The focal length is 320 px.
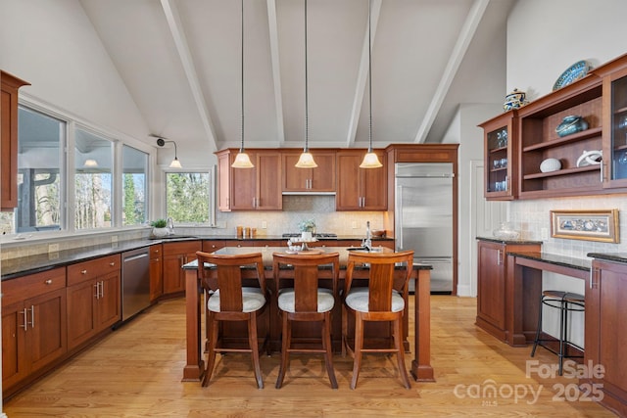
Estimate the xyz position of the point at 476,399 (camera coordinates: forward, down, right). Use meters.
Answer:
(2.34, 1.42, 1.21)

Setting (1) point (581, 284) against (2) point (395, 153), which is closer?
(1) point (581, 284)

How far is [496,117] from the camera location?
364 cm

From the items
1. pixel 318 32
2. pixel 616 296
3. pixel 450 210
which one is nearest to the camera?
pixel 616 296

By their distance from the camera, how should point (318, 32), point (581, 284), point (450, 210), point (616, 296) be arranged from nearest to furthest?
point (616, 296) → point (581, 284) → point (318, 32) → point (450, 210)

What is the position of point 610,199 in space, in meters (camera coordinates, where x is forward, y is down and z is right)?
(2.63, -0.08, 2.47)

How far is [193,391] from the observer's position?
2439 mm

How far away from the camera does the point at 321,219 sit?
5.83m

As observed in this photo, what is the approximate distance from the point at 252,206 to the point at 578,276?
438 cm

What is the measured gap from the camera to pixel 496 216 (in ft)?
16.9

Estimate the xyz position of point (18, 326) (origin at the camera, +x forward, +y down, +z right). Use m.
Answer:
(2.31, 0.86, -2.16)

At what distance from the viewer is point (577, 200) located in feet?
9.70

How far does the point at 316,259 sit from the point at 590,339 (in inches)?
84.4

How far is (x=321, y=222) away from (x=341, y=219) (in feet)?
1.20

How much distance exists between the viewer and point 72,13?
3674mm

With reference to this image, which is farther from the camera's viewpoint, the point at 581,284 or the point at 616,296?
the point at 581,284

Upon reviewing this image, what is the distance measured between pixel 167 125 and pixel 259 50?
2243 millimetres

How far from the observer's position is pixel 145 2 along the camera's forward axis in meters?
3.89

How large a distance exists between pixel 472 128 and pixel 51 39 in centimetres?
563

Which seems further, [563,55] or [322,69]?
[322,69]

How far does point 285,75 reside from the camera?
4723mm

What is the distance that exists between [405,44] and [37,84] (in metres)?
4.33

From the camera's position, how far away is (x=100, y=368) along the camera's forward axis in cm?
279
